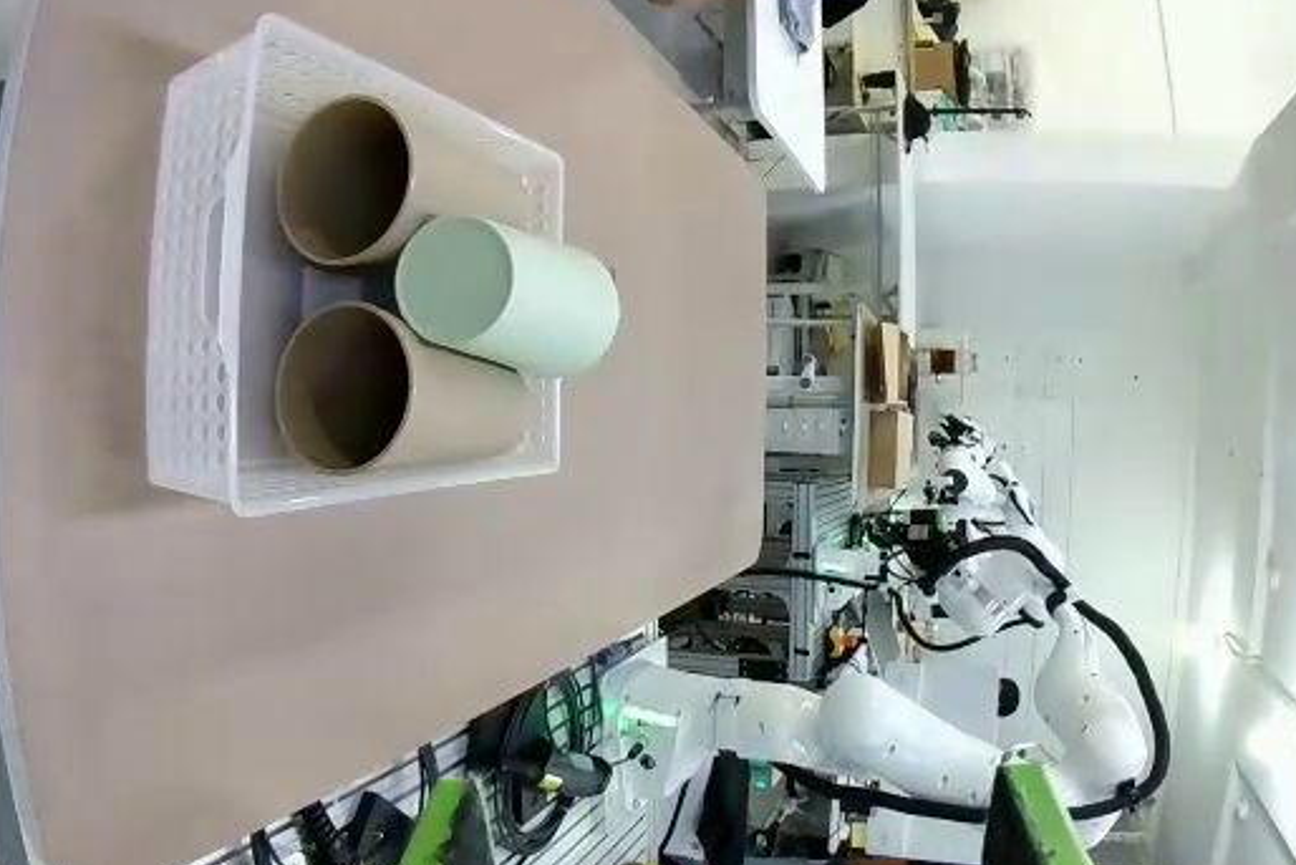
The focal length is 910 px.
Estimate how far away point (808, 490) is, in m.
2.982
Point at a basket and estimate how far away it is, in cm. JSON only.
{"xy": [228, 283], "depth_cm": 31.7}
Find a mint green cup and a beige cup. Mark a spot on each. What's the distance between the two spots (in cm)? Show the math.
Mint green cup: at (508, 296), depth ≈ 41.6 cm
Beige cup: at (369, 397), depth ≈ 46.6 cm
Offset in the image plane ≈ 9.7 cm
Depth offset = 46.6 - 41.6 = 5.0 cm
Distance = √(offset in the image plane² + depth offset²) = √(9.7² + 5.0²) = 10.9 cm
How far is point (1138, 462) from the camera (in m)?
4.554
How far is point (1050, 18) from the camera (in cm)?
404.3
